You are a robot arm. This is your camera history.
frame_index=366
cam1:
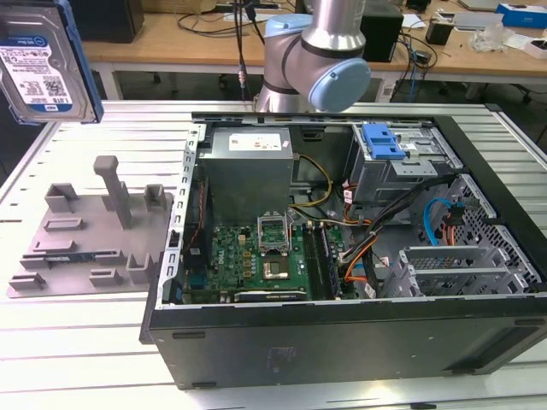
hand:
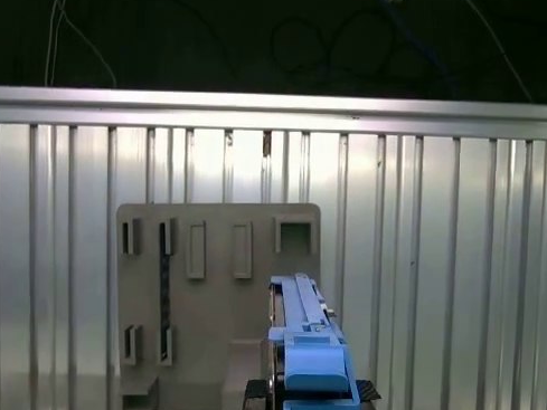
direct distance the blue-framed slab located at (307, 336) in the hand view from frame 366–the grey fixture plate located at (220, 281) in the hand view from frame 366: 322 mm
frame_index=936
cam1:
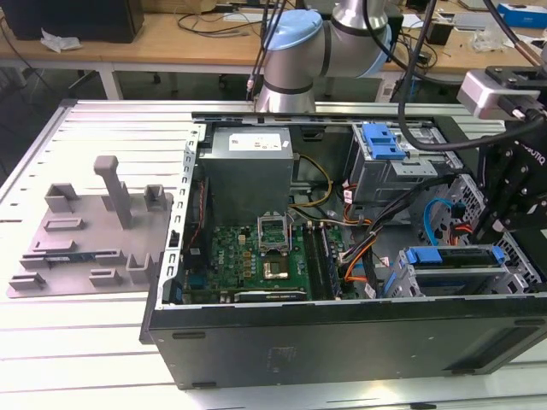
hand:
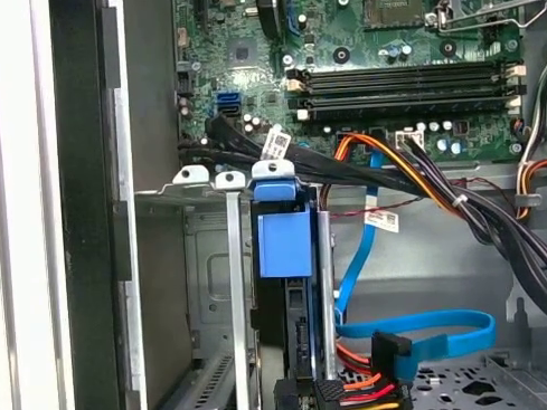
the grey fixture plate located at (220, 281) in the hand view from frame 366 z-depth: 451 mm
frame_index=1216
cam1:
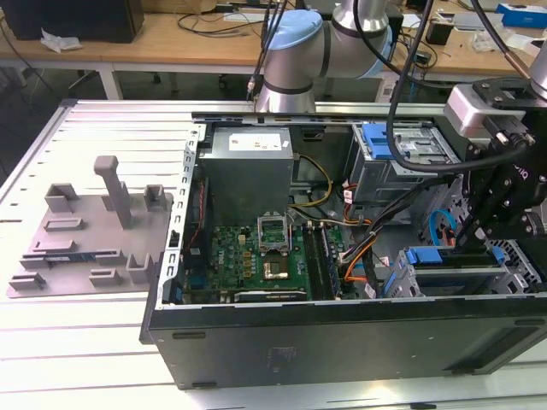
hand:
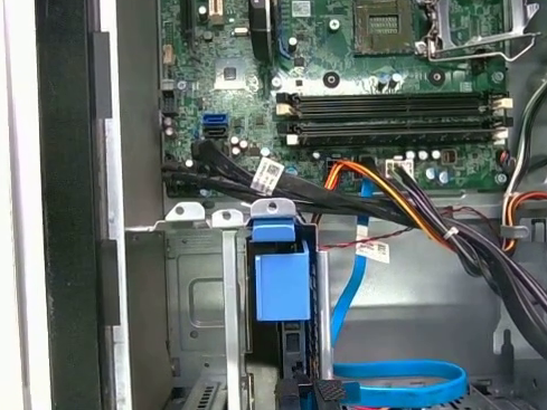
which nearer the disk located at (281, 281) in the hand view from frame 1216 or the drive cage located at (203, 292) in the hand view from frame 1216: the disk
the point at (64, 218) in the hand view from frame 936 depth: 172 mm
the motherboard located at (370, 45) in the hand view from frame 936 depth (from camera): 323 mm
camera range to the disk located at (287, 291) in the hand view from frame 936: 186 mm
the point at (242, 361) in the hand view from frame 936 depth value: 185 mm
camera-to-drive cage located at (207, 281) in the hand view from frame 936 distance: 340 mm
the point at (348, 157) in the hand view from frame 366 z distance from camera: 468 mm
